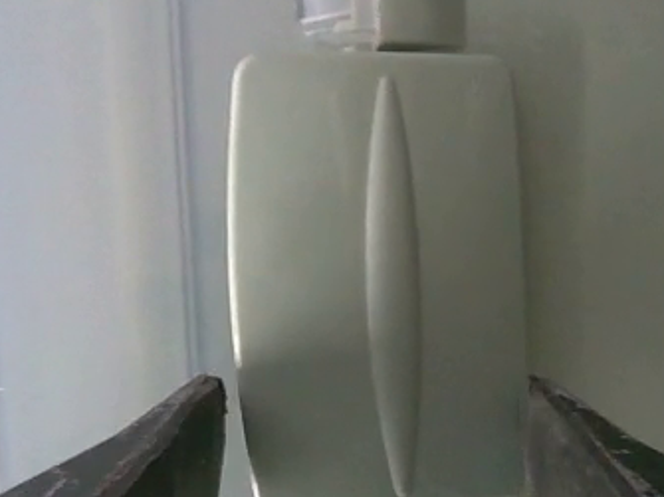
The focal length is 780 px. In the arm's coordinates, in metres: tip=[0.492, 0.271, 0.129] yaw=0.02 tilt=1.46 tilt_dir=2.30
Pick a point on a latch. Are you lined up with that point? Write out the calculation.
Latch: pixel (373, 311)
Where the gripper would land, going straight down: (375, 400)
Error right in the image ≈ 0.005 m
Error up in the image ≈ 0.018 m
Image right, in the arm's axes = (cos(yaw), sin(yaw)) = (cos(0.02), sin(0.02)) = (1.000, 0.020)
Image up, in the arm's axes = (-sin(yaw), cos(yaw)) = (-0.020, 1.000)
Move = error right * image right + error up * image up = 0.005 * (1.000, 0.020) + 0.018 * (-0.020, 1.000) = (0.005, 0.018) m
New position = tip + move = (0.492, 0.271) + (0.005, 0.018) = (0.497, 0.289) m
Length of the move = sqrt(0.005^2 + 0.018^2) = 0.019 m
Lined up (within 0.02 m)? 0.019 < 0.02, so yes
